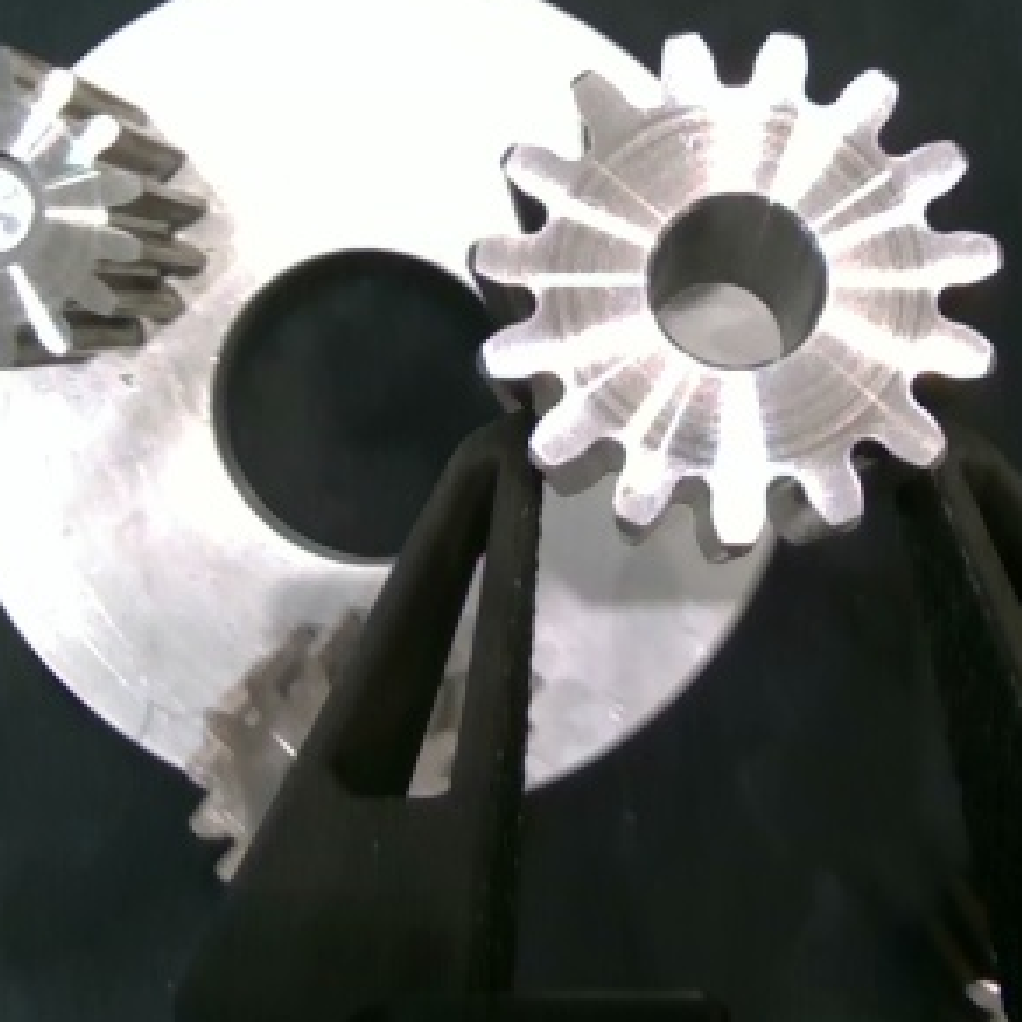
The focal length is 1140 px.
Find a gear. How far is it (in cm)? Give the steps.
Location: (733, 187)
Edge pixels: (658, 105), (838, 531)
Size in the image = sqrt((838 - 658)**2 + (531 - 105)**2) = 462 px
Real size ~ 4.2 cm
Distance from the camera = focal length * real size / size in the image = 1140 * 4.2 / 462 = 10.4 cm
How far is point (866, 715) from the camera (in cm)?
19.8
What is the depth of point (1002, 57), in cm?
17.9
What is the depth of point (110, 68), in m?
0.163
